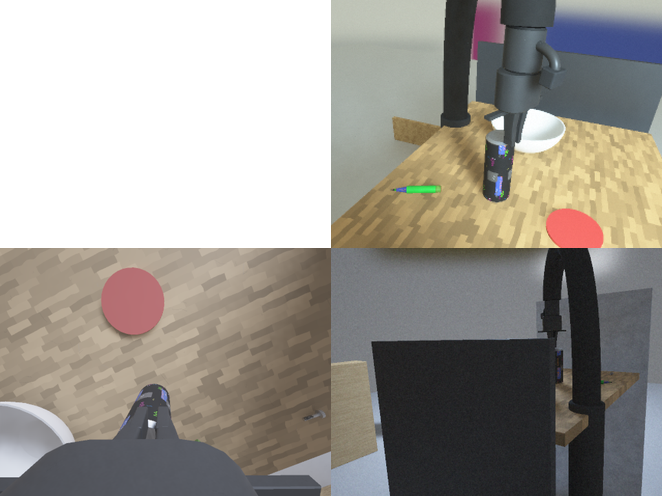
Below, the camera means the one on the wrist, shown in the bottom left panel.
camera-to-coaster @ column 133, row 301 distance (mm): 233
camera-to-surface at column 289, row 422 distance (mm): 272
camera-to-bowl @ column 28, row 436 distance (mm): 272
camera-to-bolt @ column 315, row 414 distance (mm): 260
camera-to-surface at column 139, row 337 distance (mm): 247
camera-to-surface at column 100, row 349 distance (mm): 250
the surface at column 328, row 461 camera depth (mm): 1275
lens-to-surface at column 181, row 395 distance (mm): 263
